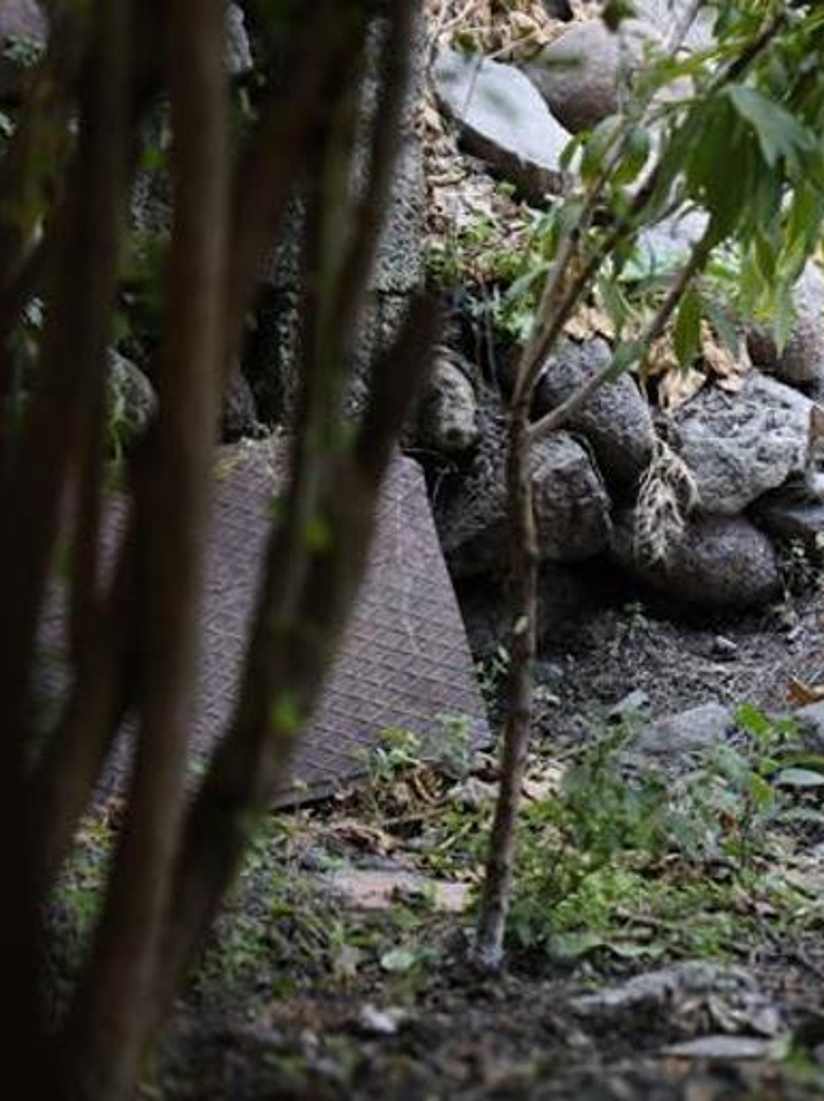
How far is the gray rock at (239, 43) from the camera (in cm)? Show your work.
Edge pixels: (234, 0), (236, 77)
True span: about 20.5 cm
Span in the image = sqrt((236 - 234)^2 + (77 - 0)^2) = 77 px
Focal length: about 4070 px
Depth = focal length * true span / span in the image = 4070 * 20.5 / 77 = 1083.6 cm
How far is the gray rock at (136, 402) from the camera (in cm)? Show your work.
Edge pixels: (116, 350), (124, 443)
True span: about 23.0 cm
Span in the image = sqrt((124 - 116)^2 + (443 - 350)^2) = 93 px
Depth = focal length * true span / span in the image = 4070 * 23.0 / 93 = 1006.6 cm
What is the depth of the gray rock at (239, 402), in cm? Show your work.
Edge pixels: (234, 371), (251, 437)
True span: about 19.5 cm
Span in the image = sqrt((251 - 234)^2 + (437 - 371)^2) = 68 px
Depth = focal length * true span / span in the image = 4070 * 19.5 / 68 = 1167.1 cm
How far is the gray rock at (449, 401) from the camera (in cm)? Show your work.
Edge pixels: (446, 348), (446, 454)
True span: about 32.6 cm
Span in the image = 454 - 348 = 106 px
Depth = focal length * true span / span in the image = 4070 * 32.6 / 106 = 1251.7 cm
